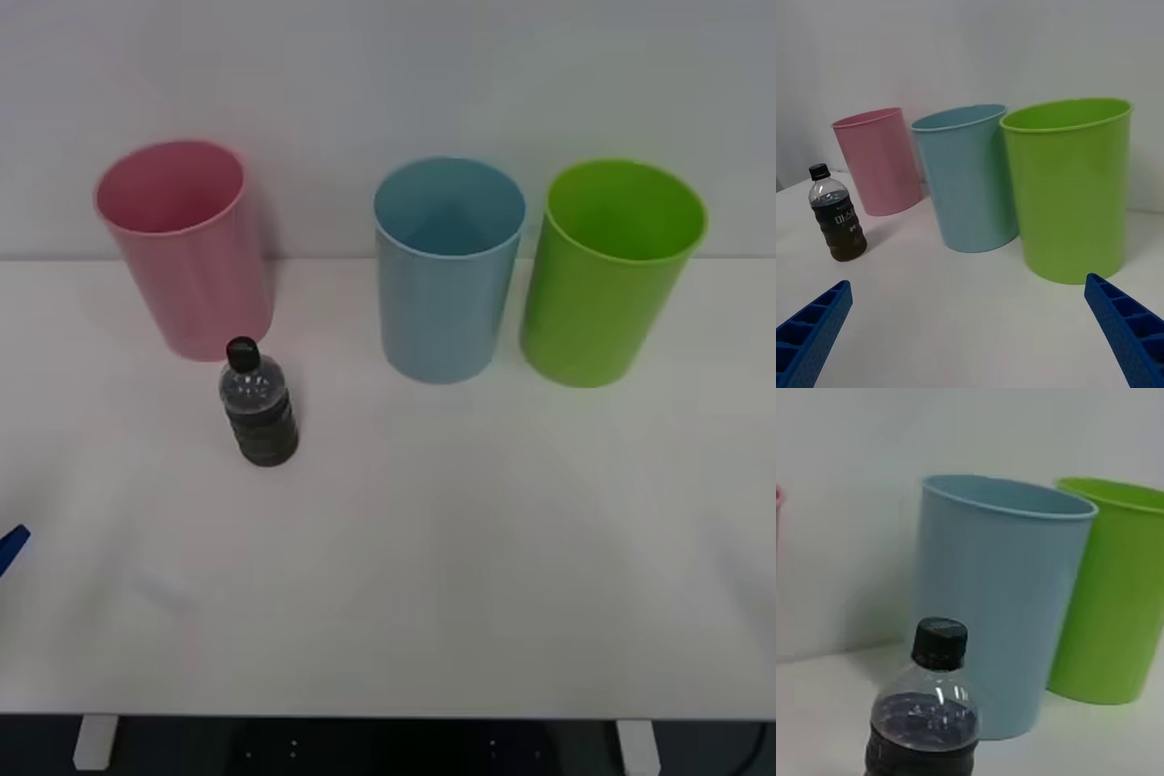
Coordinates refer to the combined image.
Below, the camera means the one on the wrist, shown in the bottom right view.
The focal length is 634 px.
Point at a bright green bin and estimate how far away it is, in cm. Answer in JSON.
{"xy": [1124, 586], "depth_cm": 64.9}
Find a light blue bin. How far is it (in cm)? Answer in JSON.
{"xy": [1000, 599], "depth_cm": 54.6}
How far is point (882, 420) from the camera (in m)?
0.637
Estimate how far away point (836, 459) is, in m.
0.630
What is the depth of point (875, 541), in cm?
69.7
